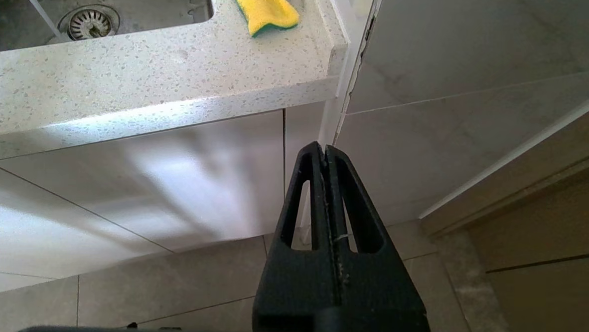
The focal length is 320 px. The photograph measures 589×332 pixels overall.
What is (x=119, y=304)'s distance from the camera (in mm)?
1104

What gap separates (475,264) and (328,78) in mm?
1104

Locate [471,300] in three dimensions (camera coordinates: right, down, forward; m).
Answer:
(0.601, 0.459, 1.085)

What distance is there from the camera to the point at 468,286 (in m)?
1.105

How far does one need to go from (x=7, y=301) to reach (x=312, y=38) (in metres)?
1.404

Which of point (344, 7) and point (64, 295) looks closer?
point (344, 7)

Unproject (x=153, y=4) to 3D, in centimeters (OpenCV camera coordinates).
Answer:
(-28.0, -32.1, 63.3)

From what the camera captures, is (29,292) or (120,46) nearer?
(120,46)

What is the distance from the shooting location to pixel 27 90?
30.2cm

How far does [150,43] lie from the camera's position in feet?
1.095

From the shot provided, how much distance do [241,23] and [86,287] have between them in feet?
3.905

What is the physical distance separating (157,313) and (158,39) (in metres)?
1.048

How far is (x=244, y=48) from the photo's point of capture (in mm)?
338

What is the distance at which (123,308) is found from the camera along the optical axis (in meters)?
1.099

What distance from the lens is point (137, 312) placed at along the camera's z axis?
109.4 centimetres

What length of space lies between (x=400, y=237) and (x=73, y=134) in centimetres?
110.7

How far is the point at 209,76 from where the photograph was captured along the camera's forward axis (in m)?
0.320

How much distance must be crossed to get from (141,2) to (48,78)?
0.411 m

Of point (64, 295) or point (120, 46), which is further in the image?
point (64, 295)

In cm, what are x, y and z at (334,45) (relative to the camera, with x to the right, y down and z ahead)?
(3.7, -11.1, 29.8)

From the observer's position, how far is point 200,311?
110.8 cm
